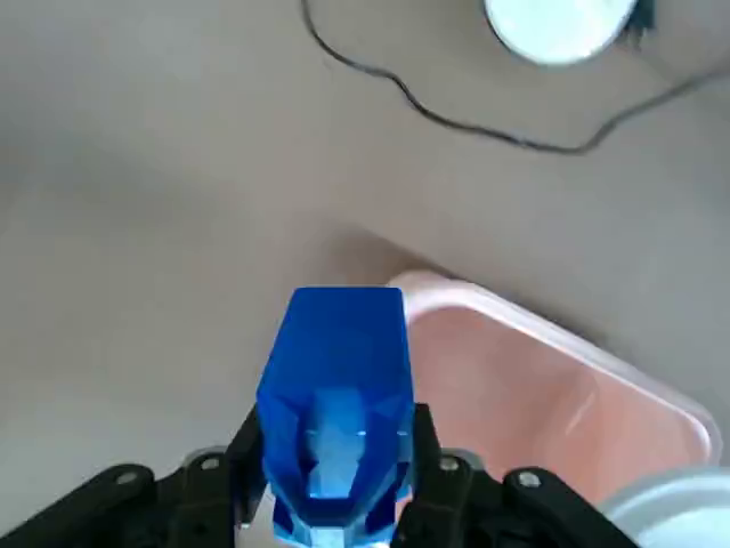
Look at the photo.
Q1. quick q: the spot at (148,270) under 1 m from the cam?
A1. Yep

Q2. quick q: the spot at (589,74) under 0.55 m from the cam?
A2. Yep

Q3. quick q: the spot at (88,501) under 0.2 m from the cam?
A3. Yep

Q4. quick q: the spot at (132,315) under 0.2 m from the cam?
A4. Nope

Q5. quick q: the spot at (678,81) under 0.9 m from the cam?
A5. Yep

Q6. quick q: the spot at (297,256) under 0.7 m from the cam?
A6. Yep

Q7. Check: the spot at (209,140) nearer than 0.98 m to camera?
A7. Yep

